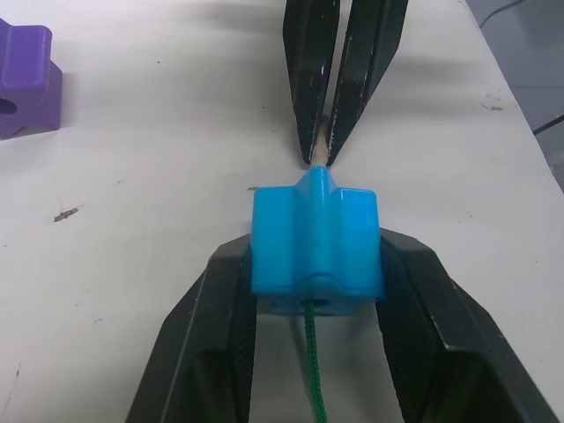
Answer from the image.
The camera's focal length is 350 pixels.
What is the Euclidean distance between point 43,69 and point 384,20? Report lengths in millimeters. Leave out the unit. Answer: 110
Please tell me the depth of point 369,78 as seen from the camera. Report lengths in millimeters. Leave out the unit. Answer: 104
Range to point 1,111? Report lengths in millimeters. Leave out the unit. Answer: 118
From the camera, how far is point 32,43? Report lengths in millimeters. Leave out the unit. Answer: 116
Say which is nearer to the lens: point 242,311 or point 384,20. Answer: point 242,311
Can you measure point 1,111 to point 354,74? Report lengths in millimeters. Leave out the unit. Answer: 120
Compute the depth of point 354,74 in camera coordinates. Report lengths in millimeters. Leave out the unit. Answer: 102
Distance of point 43,69 from the lens? Report lengths in millimeters. Leave out the unit. Answer: 113
